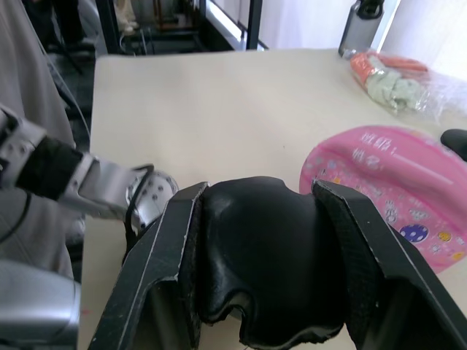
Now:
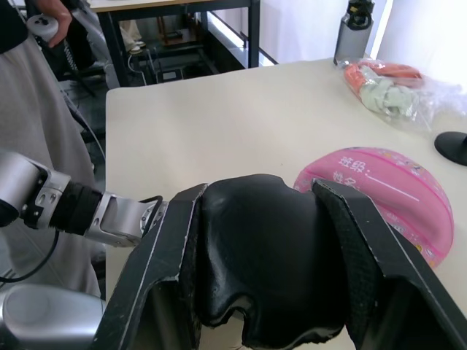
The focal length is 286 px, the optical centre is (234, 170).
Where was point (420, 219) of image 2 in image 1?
[451, 204]
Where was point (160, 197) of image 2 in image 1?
[151, 166]
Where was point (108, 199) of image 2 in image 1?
[90, 161]
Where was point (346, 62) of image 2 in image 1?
[354, 51]
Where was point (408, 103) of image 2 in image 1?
[417, 96]
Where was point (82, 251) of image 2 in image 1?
[57, 231]
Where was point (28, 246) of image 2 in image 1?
out of view
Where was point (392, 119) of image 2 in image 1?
[399, 113]
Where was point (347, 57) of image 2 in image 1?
[354, 47]
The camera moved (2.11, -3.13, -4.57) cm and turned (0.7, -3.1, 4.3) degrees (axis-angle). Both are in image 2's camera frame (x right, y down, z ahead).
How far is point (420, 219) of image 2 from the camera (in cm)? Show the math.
In image 1: (451, 204)
Lens distortion: too large to triangulate
Estimated depth ~ 28.9 cm
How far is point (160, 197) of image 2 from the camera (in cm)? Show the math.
In image 1: (151, 166)
Lens distortion: small
Without the rotation = (151, 166) rotated by (-0.7, 3.1, -4.3) degrees = (168, 175)
Parallax in y = 175 - 197 = -22 px
Pixels from centre = 175 - 170 = 5 px
Depth = (focal length * move down - pixels from centre * move ahead) / parallax = (286 * (-3.13) - 5 * (-4.57)) / (-22) = (-895.18 - (-22.85)) / (-22) = -872.33 / (-22) = 39.7 cm
